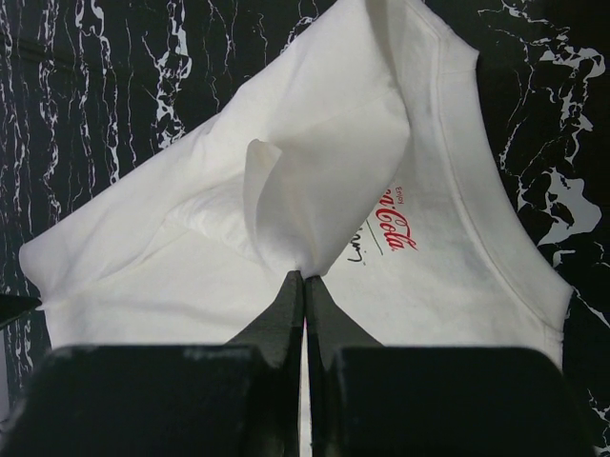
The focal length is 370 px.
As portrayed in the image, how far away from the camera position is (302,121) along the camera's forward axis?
266mm

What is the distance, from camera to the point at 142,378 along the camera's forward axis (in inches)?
1.28

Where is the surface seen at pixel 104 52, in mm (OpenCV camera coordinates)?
(-245, -215, 442)

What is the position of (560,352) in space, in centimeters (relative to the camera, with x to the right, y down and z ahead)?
(14.5, 6.9, 21.2)

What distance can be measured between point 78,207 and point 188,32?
284 mm

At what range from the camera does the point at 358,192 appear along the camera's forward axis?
210 millimetres

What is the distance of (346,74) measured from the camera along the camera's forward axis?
25.3cm

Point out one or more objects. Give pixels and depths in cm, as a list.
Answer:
- t-shirt (334,124): 25.4 cm

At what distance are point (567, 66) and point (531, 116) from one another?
3.0 centimetres

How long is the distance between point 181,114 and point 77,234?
0.246 m

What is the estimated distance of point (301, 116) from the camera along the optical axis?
0.267 metres

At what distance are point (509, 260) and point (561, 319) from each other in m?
0.042

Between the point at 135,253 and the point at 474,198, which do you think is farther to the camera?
the point at 135,253

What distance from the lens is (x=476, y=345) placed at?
0.773ft

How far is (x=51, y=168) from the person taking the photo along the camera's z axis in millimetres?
532

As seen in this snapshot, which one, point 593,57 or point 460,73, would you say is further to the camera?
point 460,73

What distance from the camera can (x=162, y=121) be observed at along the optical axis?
1.281ft

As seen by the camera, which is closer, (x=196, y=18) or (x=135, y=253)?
(x=196, y=18)
